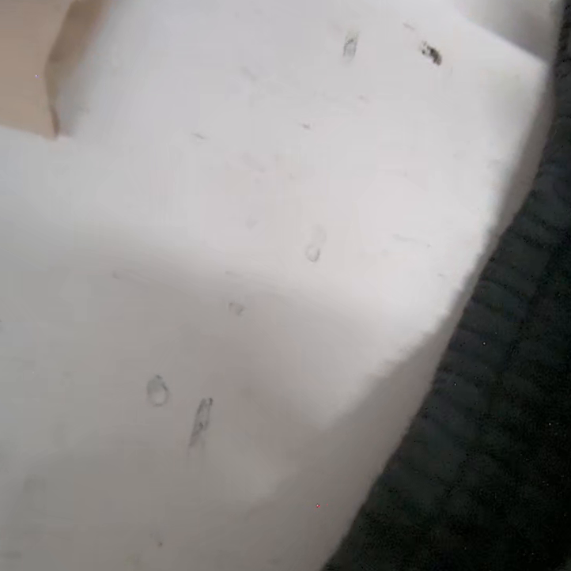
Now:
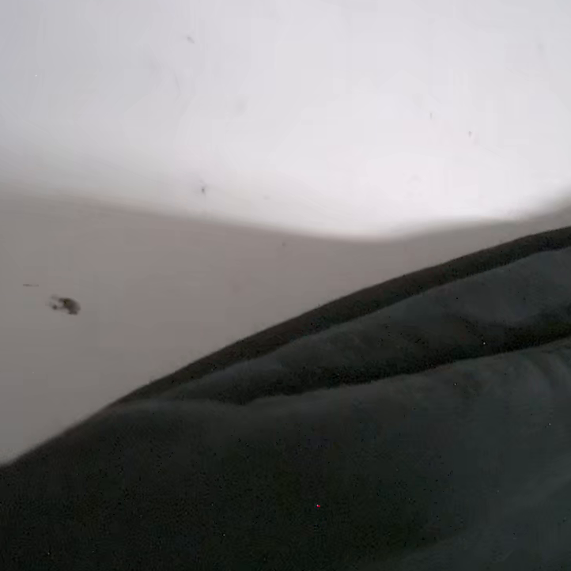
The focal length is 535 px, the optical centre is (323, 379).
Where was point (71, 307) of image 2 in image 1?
[434, 55]
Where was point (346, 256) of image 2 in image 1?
out of view
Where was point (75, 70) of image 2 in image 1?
out of view
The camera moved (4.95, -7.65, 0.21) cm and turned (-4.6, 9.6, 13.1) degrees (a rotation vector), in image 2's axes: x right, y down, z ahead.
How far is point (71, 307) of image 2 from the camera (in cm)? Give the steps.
Same point in image 1: (434, 55)
Lens distortion: small, but non-square pixels can throw off triangulation
Depth by eye ≈ 13.3 cm
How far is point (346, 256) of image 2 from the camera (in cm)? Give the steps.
Same point in image 1: out of view, so can't triangulate
Depth by eye ≈ 17.1 cm
